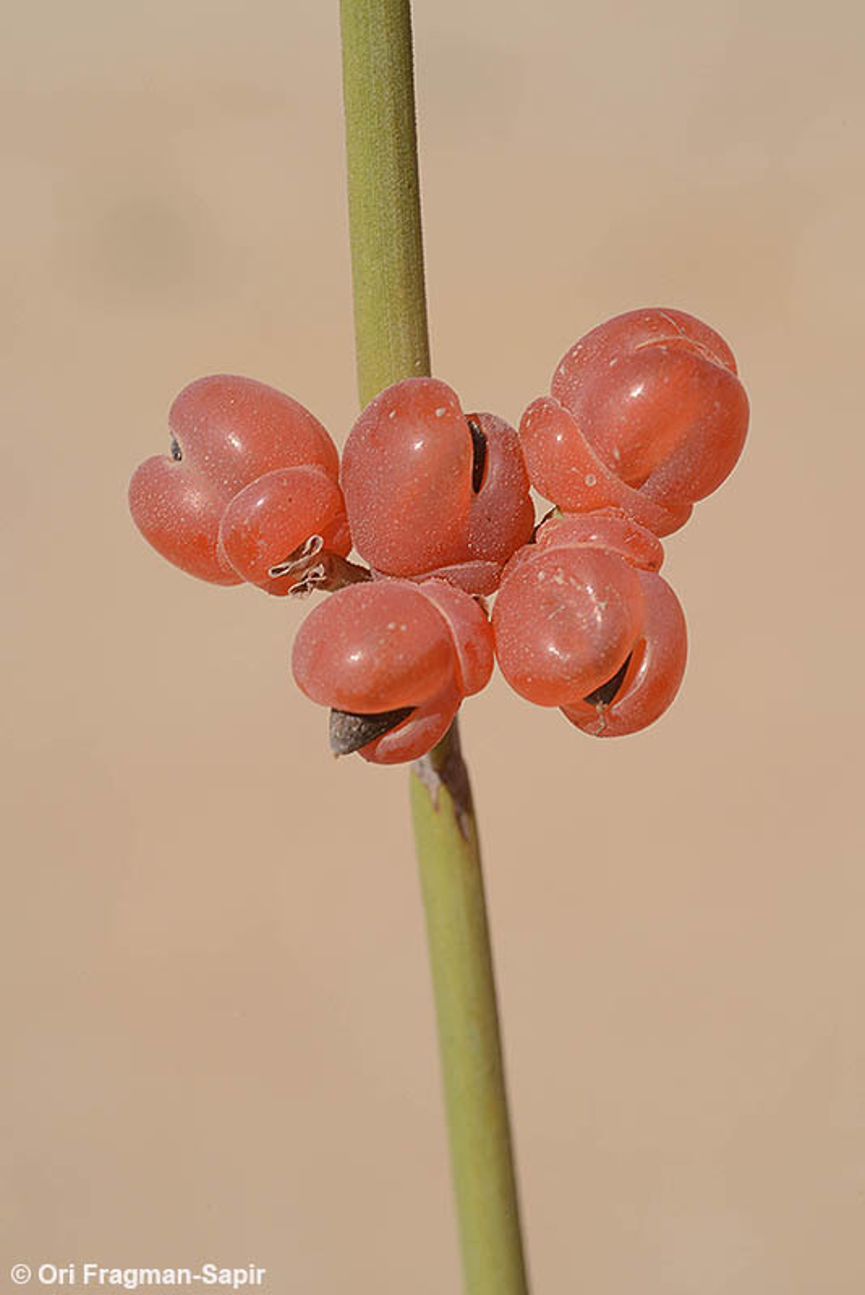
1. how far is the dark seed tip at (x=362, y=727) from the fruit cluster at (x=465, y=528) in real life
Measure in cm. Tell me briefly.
Looks like 0.8 cm.
